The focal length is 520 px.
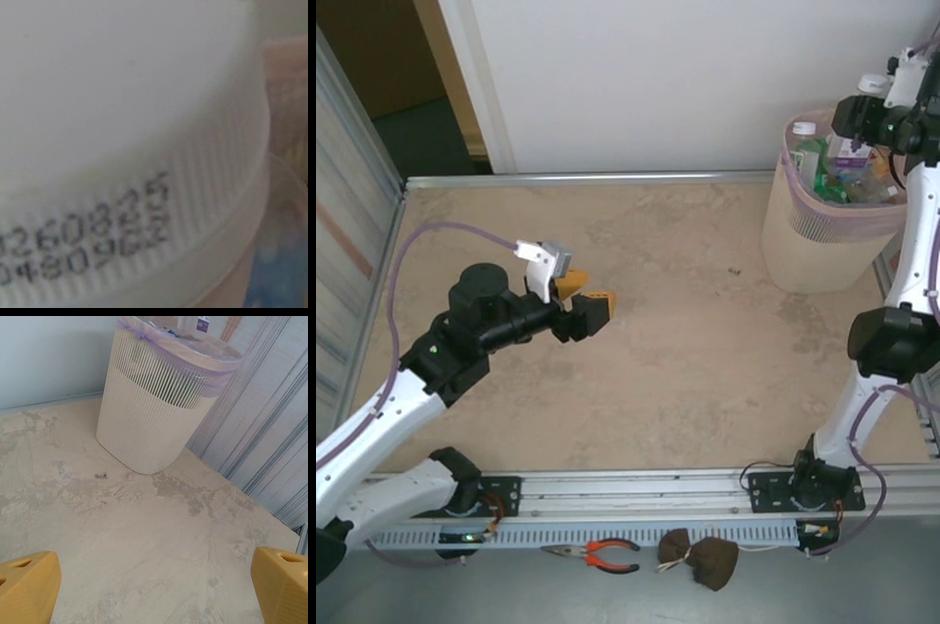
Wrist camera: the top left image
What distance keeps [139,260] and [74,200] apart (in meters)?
0.011

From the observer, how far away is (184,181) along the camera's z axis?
5.6 centimetres

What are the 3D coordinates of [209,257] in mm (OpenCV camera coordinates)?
(6, 12, 63)

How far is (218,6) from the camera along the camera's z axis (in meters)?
0.065

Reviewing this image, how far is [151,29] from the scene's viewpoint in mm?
63

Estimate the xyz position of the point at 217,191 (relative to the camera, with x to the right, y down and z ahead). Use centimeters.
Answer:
(0.7, 0.4, 6.0)

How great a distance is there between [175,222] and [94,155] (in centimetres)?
1.3

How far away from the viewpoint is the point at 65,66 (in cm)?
6.0

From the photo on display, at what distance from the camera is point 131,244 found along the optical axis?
0.056 metres

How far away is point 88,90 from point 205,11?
0.019 meters

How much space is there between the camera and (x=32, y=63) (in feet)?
0.200

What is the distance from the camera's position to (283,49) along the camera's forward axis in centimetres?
22.9

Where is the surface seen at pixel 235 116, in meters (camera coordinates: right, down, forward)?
(0.009, -0.004, 0.060)

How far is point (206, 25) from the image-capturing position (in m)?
0.063

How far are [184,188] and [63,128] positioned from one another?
0.014m

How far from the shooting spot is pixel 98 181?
0.051 meters
